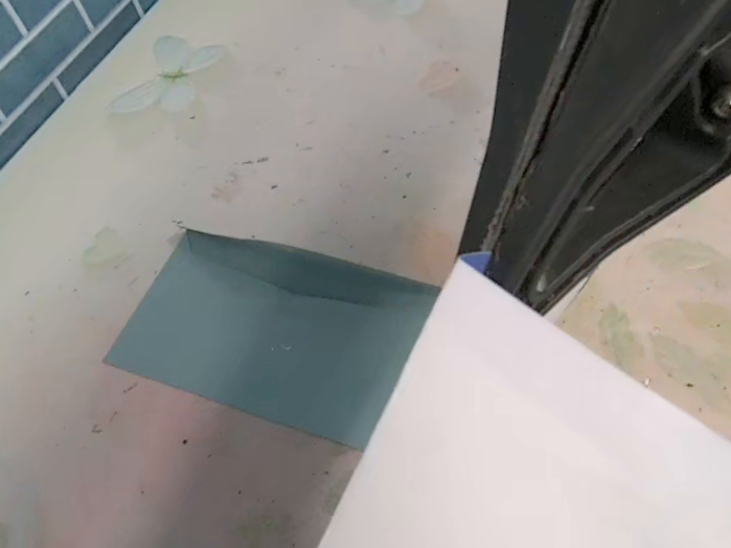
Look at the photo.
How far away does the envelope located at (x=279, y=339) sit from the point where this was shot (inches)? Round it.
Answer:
19 in
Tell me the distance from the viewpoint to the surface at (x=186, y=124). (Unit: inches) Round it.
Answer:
24 in
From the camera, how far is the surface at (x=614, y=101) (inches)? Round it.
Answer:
4 in
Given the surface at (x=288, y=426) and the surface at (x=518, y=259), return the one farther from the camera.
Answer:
the surface at (x=288, y=426)
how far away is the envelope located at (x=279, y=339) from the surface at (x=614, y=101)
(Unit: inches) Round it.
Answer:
15 in
